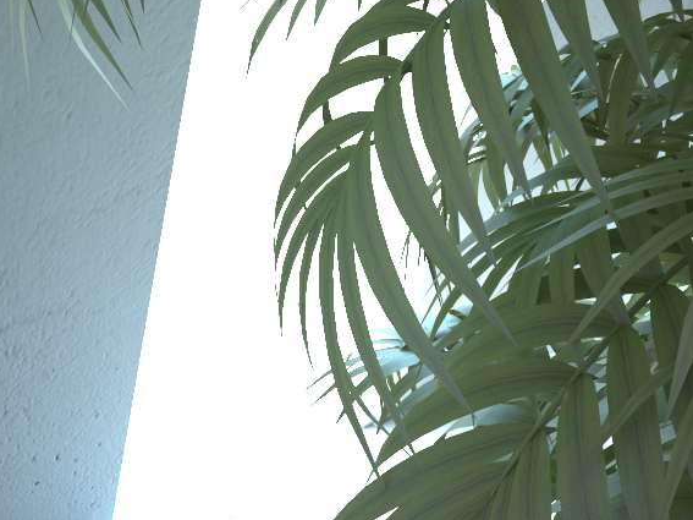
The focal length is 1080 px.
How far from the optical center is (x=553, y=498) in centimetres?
67

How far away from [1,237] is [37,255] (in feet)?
0.25

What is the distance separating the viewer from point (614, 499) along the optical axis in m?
0.38

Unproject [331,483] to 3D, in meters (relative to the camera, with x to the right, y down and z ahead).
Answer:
(-0.03, 0.51, 2.48)

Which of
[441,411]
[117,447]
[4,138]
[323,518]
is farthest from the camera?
[323,518]

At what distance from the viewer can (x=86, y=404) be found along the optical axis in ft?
6.34

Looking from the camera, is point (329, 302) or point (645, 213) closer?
point (329, 302)

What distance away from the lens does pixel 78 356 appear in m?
1.81

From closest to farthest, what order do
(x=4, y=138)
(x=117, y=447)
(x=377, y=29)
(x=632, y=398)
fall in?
(x=632, y=398)
(x=377, y=29)
(x=4, y=138)
(x=117, y=447)

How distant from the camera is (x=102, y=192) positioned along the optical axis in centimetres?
155

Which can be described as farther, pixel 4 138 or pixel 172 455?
pixel 172 455

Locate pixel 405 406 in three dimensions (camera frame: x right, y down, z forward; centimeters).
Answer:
(4, 10, 75)

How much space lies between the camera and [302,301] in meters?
0.43

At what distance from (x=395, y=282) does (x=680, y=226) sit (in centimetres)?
10

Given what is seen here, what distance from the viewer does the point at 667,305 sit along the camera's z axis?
15.7 inches

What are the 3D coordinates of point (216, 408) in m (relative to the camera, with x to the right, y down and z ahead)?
(-0.34, 0.38, 2.85)

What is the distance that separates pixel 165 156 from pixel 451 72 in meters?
0.70

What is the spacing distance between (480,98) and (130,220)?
1.33 m

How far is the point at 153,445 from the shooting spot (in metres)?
2.70

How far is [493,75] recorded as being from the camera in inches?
13.8

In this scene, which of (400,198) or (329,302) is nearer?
(400,198)

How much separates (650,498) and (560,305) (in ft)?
0.26

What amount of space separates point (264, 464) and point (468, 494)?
7.48 ft
